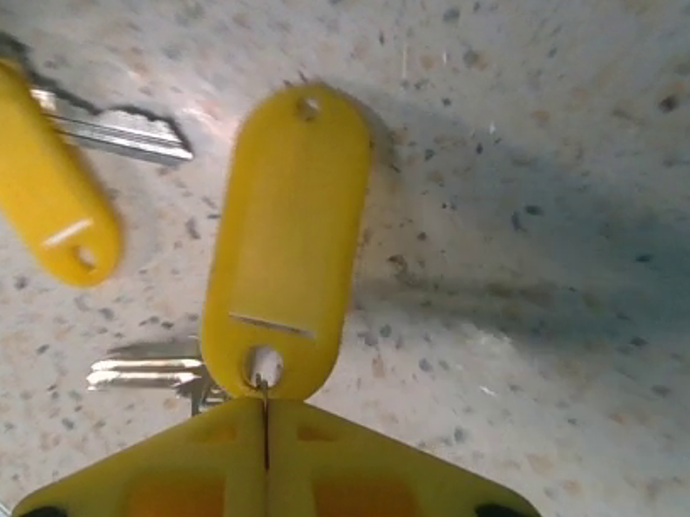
How long is it, the yellow key located at (289,234)? roughly 39 millimeters
Grasp planning: width of the yellow key located at (289,234)? roughly 21 millimeters
Report the depth value at the yellow key located at (289,234). roughly 97 millimeters
